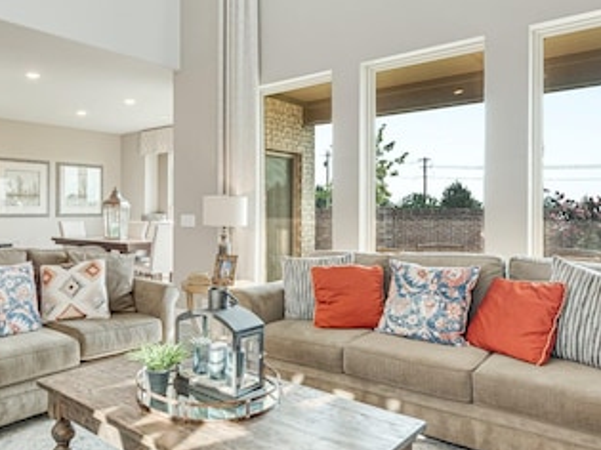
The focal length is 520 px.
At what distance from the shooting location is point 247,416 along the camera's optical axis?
1.80 metres

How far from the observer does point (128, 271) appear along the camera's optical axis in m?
3.48

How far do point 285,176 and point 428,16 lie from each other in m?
1.66

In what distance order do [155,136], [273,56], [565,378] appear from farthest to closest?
[155,136] > [273,56] > [565,378]

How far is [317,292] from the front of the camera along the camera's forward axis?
3.30 metres

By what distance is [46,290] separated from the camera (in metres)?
3.07

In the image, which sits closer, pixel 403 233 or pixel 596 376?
pixel 596 376

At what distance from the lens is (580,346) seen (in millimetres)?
2721

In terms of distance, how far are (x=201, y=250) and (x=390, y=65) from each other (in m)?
2.28

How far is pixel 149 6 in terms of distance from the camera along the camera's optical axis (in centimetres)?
449

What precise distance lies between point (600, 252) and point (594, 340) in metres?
0.90

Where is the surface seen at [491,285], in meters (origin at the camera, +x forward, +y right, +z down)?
(3.09, 1.00, 0.33)

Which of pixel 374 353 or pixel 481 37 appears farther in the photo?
pixel 481 37

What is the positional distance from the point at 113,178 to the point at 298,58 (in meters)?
5.31

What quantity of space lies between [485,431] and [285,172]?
8.70 feet

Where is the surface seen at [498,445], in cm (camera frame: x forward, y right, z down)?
(257, 86, 99)

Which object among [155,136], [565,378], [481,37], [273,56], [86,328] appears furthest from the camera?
[155,136]

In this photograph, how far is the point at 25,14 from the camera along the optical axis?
3432 mm

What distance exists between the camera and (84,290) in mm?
3159

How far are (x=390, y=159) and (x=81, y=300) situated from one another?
247 centimetres

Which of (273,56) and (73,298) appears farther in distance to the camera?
(273,56)

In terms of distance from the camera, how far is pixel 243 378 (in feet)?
6.49

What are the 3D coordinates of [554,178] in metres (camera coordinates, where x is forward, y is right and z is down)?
(3.52, 1.50, -0.29)
